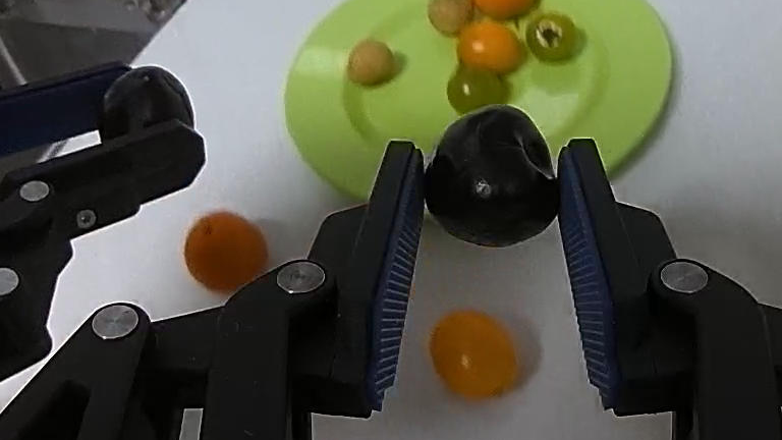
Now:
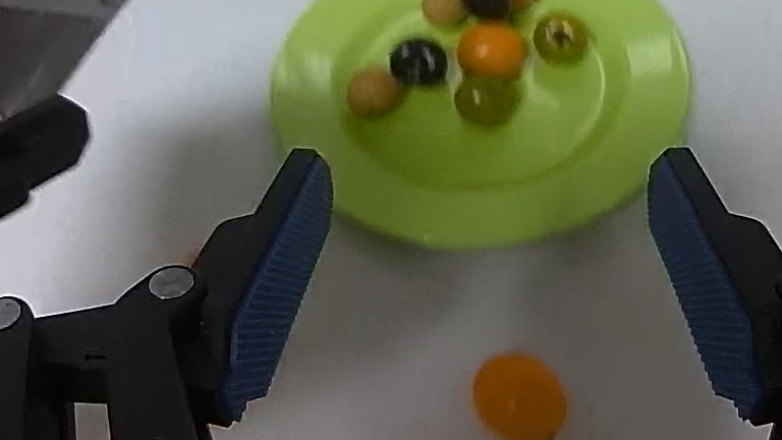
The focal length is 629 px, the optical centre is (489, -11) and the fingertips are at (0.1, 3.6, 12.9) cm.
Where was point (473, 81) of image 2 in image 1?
[464, 75]
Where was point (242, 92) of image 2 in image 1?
[265, 96]
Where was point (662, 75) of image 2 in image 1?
[644, 70]
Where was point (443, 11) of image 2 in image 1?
[446, 17]
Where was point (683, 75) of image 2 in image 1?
[666, 70]
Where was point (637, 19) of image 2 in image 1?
[626, 19]
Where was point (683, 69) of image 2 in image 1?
[667, 65]
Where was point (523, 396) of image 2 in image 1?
[476, 352]
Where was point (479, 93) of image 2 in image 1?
[468, 85]
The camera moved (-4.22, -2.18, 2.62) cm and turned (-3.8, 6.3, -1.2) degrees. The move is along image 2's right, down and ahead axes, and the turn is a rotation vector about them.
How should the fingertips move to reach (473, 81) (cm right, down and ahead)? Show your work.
In image 1: (464, 75)
Lens distortion: small
Corrected for the turn = (464, 75) rotated by (3.8, -6.3, 1.2) degrees = (393, 32)
Disparity in x = 393 - 473 = -80 px
Pixels from centre = 393 - 489 = -96 px
Depth = (focal length * move right - pixels from centre * move ahead) / disparity = (629 * (-4.22) - (-96) * 2.62) / (-80) = (-2654.38 - (-251.52)) / (-80) = -2402.86 / (-80) = 30.0 cm
Right of the camera = (x - centre x) * depth / focal length = (473 - 489) * 30.0 / 629 = -0.8 cm
Down from the camera = (y - centre y) * depth / focal length = (81 - (-11)) * 30.0 / 629 = 4.4 cm
From the fingertips = (right, down, depth) - fingertips = (-0.8, 4.4, 30.0) - (0.1, 3.6, 12.9) = (-0.9, 0.8, 17.1) cm
Between the fingers? no
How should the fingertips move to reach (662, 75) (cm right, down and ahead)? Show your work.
In image 1: (644, 70)
Lens distortion: small
Corrected for the turn = (644, 70) rotated by (3.8, -6.3, 1.2) degrees = (570, 29)
Disparity in x = 570 - 662 = -92 px
Pixels from centre = 570 - 489 = 81 px
Depth = (focal length * move right - pixels from centre * move ahead) / disparity = (629 * (-4.22) - 81 * 2.62) / (-92) = (-2654.38 - 212.22) / (-92) = -2866.6 / (-92) = 31.2 cm
Right of the camera ~ 8.9 cm
Down from the camera ~ 4.4 cm
From the fingertips = (right, down, depth) - fingertips = (8.9, 4.4, 31.2) - (0.1, 3.6, 12.9) = (8.8, 0.8, 18.3) cm
Between the fingers? no
